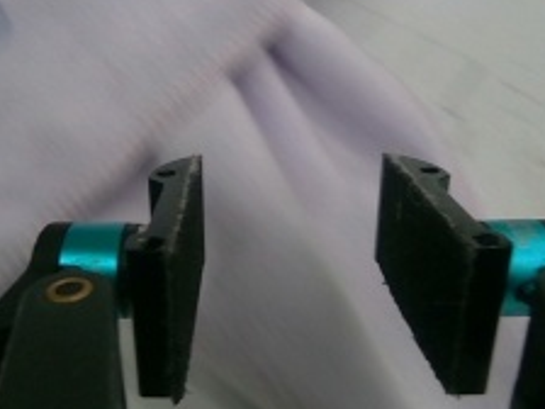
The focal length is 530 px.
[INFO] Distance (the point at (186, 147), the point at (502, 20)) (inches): 5
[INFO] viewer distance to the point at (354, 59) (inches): 7
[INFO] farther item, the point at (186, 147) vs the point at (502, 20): point at (502, 20)
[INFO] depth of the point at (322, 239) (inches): 5
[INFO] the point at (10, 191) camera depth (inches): 5
